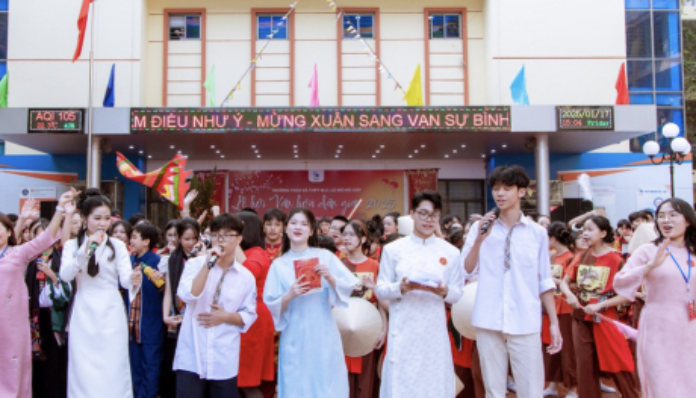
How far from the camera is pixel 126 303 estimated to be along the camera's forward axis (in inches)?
240

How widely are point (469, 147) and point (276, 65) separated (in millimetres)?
5976

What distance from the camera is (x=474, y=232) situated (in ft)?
15.5

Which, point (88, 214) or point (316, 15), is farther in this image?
point (316, 15)

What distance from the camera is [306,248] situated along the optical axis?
4636 mm

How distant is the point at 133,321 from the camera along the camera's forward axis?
5964 millimetres

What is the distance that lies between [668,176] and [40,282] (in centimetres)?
1774

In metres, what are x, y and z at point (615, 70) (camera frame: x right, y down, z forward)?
(7.36, -3.57, 19.88)

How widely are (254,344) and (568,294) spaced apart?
7.75 feet

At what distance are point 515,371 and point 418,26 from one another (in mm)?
17026

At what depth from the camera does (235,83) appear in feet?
65.2

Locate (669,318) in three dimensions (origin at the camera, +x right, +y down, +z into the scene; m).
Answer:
(1.91, 0.71, 4.36)

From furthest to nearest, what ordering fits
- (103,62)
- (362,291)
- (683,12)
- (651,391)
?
(683,12), (103,62), (362,291), (651,391)

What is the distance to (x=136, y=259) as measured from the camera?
6096mm

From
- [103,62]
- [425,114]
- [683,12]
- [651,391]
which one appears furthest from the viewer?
[683,12]

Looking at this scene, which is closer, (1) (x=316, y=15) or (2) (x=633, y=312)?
(2) (x=633, y=312)

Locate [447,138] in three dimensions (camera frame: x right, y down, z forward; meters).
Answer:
(2.33, -1.44, 16.80)

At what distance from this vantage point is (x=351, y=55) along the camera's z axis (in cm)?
2013

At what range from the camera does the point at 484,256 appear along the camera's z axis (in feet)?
15.6

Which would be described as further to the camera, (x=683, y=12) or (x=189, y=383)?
(x=683, y=12)

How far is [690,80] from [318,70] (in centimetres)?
1172

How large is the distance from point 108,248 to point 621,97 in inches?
660

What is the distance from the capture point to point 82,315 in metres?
4.61
